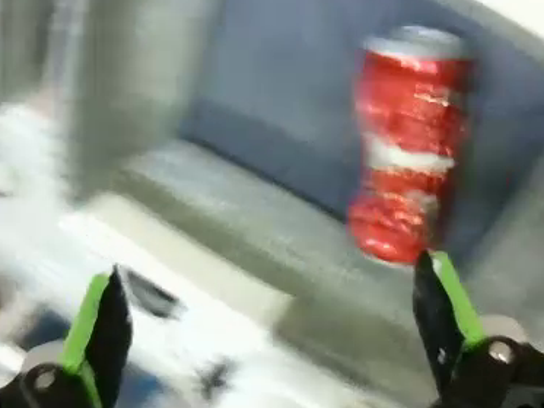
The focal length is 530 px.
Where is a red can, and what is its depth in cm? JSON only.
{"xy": [416, 69], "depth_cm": 25.2}
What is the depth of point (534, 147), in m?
0.284
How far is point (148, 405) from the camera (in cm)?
80.1
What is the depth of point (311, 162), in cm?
35.1
